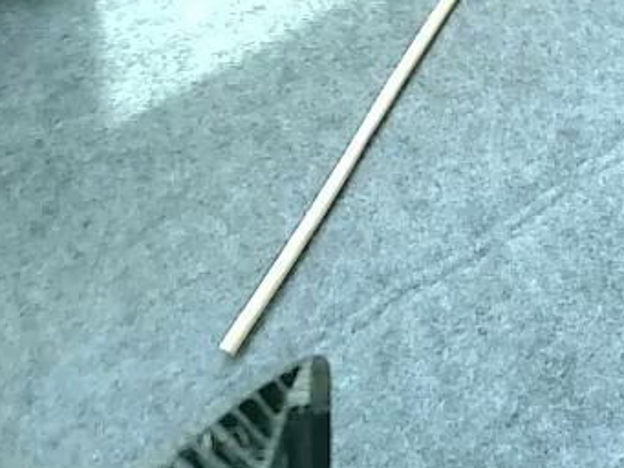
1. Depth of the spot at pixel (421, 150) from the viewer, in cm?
30.9 centimetres
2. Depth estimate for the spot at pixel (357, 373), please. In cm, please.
27.5 centimetres
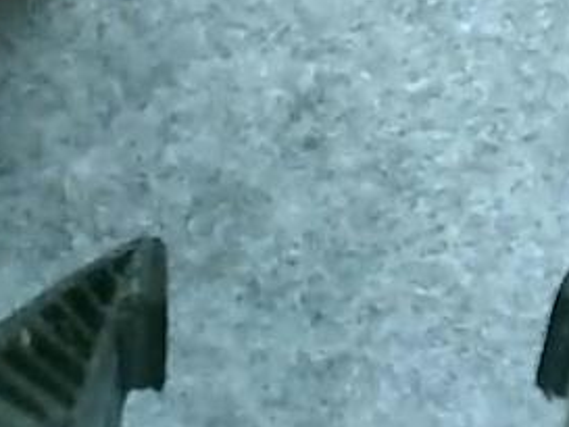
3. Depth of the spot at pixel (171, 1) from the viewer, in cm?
15.5 centimetres
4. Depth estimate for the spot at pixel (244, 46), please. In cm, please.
15.5 centimetres
